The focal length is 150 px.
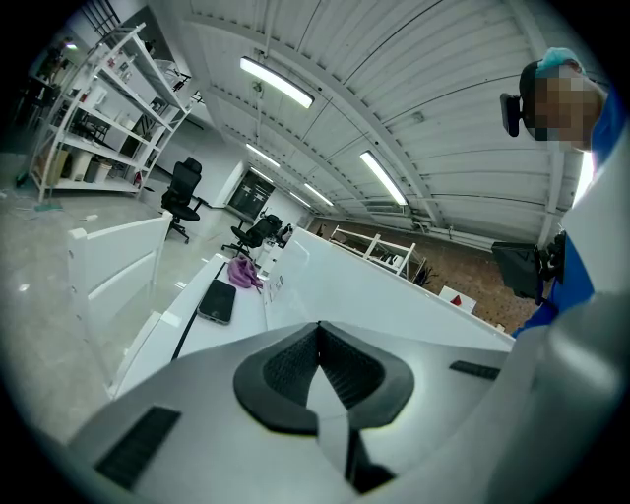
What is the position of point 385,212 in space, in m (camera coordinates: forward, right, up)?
(3.378, 1.672, 0.928)

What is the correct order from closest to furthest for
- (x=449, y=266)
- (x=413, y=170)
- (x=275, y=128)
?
(x=413, y=170), (x=449, y=266), (x=275, y=128)

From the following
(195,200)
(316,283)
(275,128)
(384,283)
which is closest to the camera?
(384,283)

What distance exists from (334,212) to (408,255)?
3.014m

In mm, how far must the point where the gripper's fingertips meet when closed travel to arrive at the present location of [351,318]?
55

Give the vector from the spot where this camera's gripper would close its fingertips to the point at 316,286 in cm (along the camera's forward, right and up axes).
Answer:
(12.7, -0.8, -0.6)

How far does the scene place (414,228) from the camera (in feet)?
10.234

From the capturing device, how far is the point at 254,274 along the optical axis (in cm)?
51.7

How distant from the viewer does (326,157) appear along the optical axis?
10.526 ft

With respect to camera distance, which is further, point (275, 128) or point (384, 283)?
point (275, 128)

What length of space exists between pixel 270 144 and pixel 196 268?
12.579 ft

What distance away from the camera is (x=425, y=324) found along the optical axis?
0.090 metres

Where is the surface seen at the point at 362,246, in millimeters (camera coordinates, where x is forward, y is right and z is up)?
(3897, 1238, 96)

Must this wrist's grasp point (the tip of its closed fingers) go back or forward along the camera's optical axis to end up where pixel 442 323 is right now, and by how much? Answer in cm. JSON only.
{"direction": "back", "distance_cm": 2.9}

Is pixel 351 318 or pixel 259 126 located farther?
pixel 259 126

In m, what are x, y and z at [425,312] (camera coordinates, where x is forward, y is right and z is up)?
(0.095, 0.084, -0.048)

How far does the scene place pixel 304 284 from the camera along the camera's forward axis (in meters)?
0.270

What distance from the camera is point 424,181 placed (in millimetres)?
2071

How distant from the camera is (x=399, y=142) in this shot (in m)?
1.710

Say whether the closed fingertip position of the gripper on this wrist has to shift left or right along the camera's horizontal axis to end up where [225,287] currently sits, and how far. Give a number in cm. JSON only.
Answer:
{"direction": "left", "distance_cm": 25.1}

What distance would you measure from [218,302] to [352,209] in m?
4.659

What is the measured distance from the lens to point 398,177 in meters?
2.433

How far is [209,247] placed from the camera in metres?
2.375

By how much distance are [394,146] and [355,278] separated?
2438 millimetres

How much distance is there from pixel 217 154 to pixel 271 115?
2.732 m

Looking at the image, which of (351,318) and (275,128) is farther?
(275,128)

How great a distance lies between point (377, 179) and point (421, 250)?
5.964 ft
